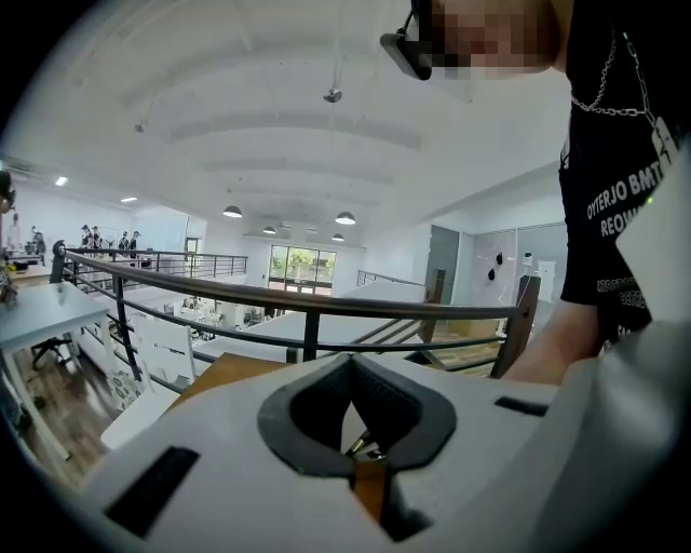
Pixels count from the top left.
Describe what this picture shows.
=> A fisheye view from an upper level looks past a pale device with a black-rimmed opening and a dark railing into a bright white hall, with a person in a black printed T-shirt on the right.
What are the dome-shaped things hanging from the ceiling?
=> Pendant lamps
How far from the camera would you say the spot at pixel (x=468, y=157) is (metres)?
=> 1.58
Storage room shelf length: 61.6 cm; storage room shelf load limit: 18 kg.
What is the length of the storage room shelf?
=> The storage room shelf is 61.6 cm long.
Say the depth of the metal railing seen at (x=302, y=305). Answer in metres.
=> 0.66
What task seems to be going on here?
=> Unclear; possibly setting up a gripper
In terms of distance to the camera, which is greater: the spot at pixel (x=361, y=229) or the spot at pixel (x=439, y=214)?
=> spot at pixel (x=361, y=229)
